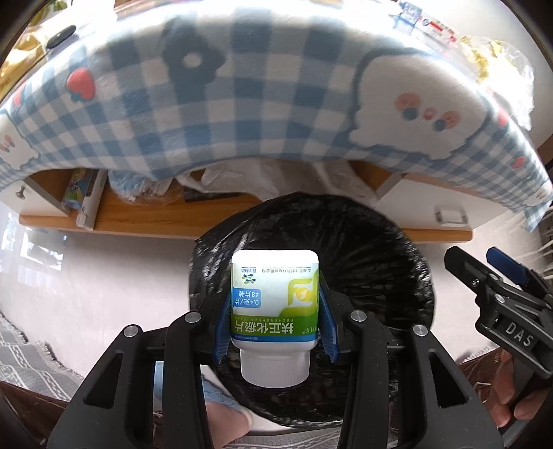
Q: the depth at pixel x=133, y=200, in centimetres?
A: Close to 29.4cm.
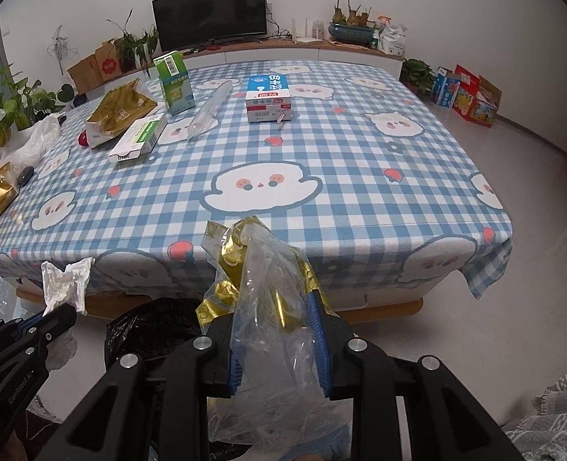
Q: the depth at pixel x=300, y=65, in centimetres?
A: Close to 53.6cm.
